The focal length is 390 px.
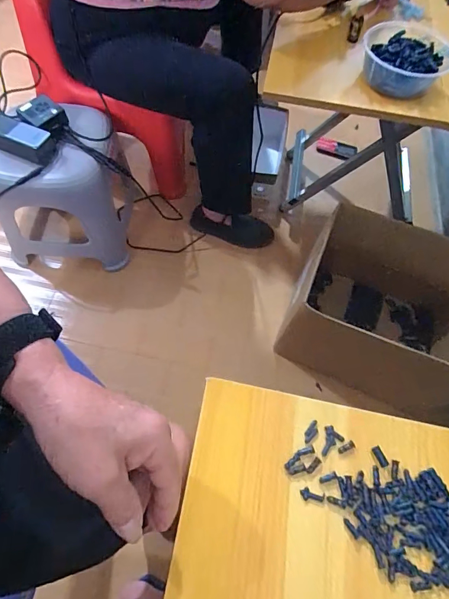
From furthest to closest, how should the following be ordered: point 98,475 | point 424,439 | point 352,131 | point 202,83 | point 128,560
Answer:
point 352,131 > point 202,83 > point 128,560 > point 424,439 > point 98,475

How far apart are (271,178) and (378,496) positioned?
35.63 inches

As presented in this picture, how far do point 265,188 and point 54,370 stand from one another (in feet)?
3.429

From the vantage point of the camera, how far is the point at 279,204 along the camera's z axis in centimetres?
116.9

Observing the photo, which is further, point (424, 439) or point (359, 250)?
point (359, 250)

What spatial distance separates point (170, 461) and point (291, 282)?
779 millimetres

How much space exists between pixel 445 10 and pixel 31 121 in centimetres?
90.3

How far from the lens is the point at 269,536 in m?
0.353

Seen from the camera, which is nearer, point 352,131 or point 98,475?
point 98,475

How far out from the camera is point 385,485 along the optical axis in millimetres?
377

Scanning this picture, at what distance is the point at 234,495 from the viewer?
1.195 ft

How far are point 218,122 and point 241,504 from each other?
2.949ft

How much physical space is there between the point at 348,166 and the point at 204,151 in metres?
0.374

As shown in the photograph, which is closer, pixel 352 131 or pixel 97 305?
pixel 97 305

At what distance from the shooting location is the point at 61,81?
3.086 feet

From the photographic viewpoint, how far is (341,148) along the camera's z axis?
1.320 m

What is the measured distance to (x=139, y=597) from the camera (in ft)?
2.311

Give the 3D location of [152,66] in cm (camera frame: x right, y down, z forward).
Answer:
(-17.4, -56.5, 89.4)

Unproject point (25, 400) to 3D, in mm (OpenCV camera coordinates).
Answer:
(-129, 65, 247)

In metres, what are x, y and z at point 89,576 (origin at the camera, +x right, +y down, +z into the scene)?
(-0.245, 0.497, 0.720)

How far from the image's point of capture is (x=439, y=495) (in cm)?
37.7

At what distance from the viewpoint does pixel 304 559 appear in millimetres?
346

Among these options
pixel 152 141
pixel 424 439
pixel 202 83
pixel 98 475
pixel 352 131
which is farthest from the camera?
pixel 352 131
